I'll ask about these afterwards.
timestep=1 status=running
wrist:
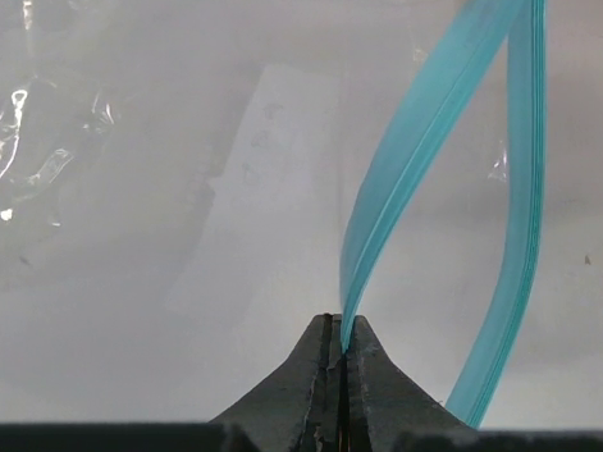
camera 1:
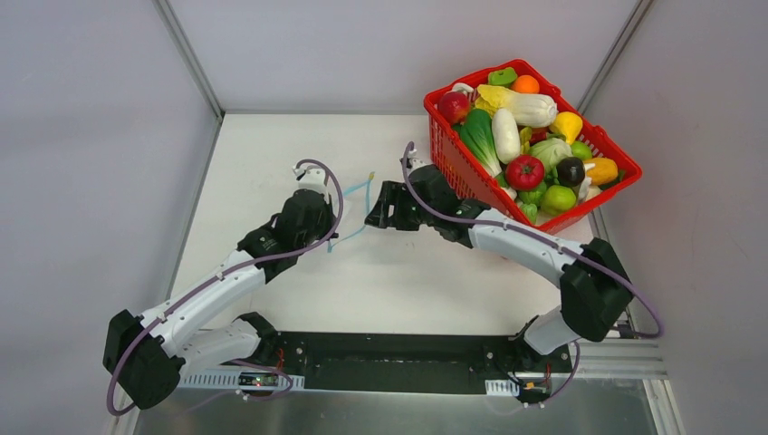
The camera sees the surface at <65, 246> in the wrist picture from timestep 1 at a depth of 28.9 centimeters.
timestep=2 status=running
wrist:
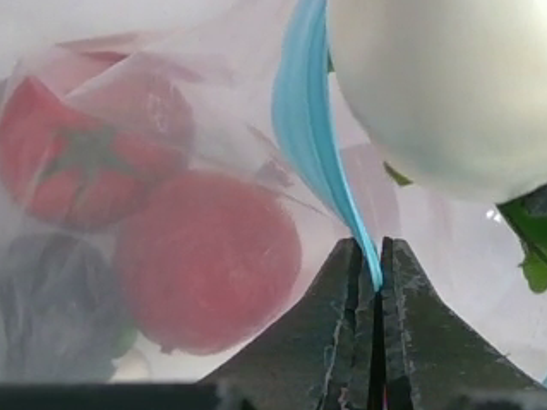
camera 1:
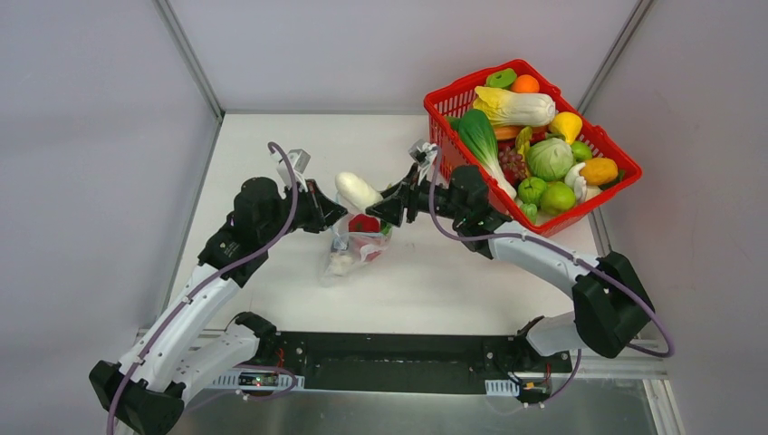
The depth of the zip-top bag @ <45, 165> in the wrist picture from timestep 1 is 29.4 centimeters.
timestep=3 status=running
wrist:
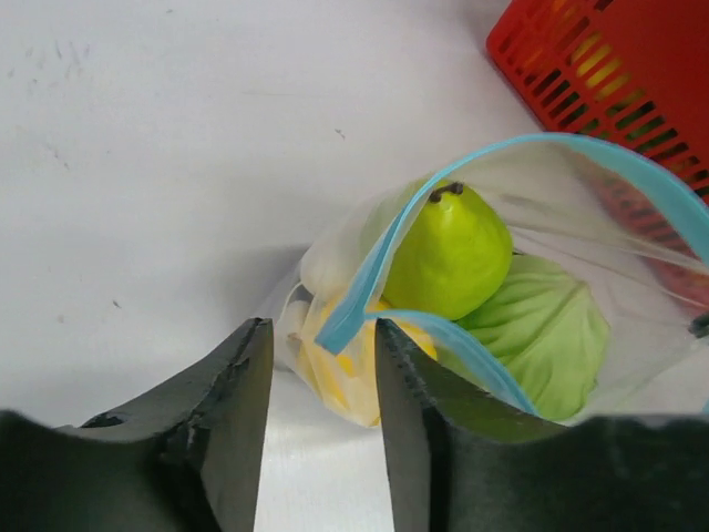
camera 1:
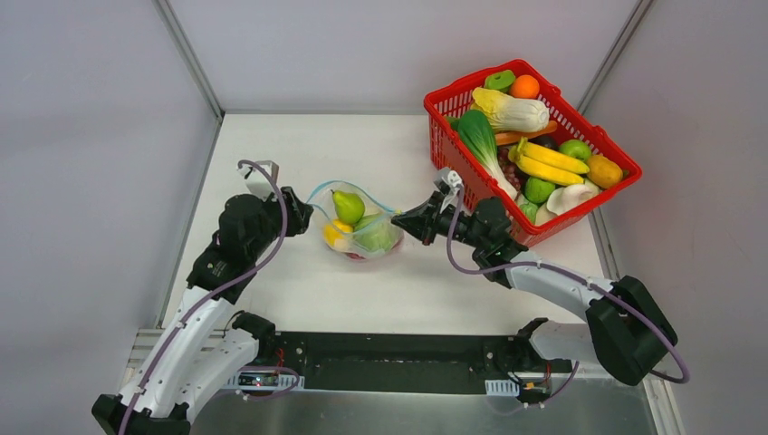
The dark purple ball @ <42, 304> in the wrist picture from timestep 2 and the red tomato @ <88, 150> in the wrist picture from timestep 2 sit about 7.1 centimeters from each other.
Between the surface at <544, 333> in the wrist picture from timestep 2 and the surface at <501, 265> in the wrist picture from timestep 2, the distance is 5.5 centimeters.
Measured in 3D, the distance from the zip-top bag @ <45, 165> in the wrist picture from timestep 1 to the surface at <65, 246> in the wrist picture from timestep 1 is 4.2 centimeters.
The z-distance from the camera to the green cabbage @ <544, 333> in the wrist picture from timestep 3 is 26.3 centimeters.
